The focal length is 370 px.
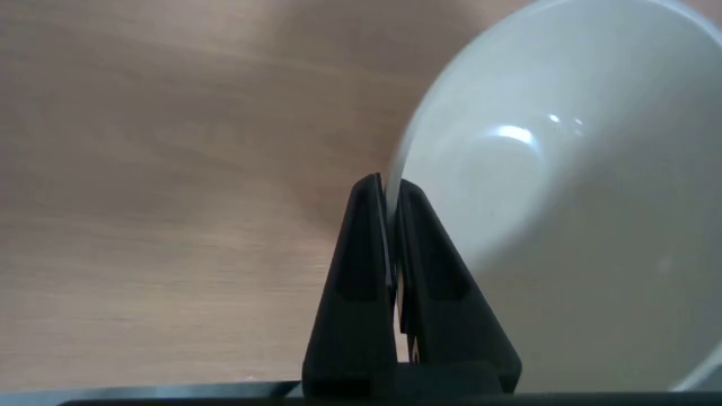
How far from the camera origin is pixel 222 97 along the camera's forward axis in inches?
6.91

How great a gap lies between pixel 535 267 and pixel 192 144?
168mm

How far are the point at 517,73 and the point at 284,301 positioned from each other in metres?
0.146

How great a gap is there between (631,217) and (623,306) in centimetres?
3.7

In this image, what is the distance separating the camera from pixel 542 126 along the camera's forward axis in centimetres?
15.6

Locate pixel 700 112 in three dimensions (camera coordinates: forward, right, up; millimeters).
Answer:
(126, 119, 33)

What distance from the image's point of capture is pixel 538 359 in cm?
14.6

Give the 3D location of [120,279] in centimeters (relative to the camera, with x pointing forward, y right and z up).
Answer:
(16.8, -10.9, -3.3)

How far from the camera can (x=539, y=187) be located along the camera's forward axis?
16.4 centimetres

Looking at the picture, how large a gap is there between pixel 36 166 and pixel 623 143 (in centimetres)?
25.0

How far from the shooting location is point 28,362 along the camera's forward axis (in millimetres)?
161

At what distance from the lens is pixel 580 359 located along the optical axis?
0.470ft

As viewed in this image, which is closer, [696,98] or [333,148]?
[696,98]

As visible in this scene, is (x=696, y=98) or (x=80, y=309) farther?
(x=80, y=309)

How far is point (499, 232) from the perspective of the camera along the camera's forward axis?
0.546ft

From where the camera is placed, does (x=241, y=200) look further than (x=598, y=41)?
Yes

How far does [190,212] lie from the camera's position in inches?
6.86
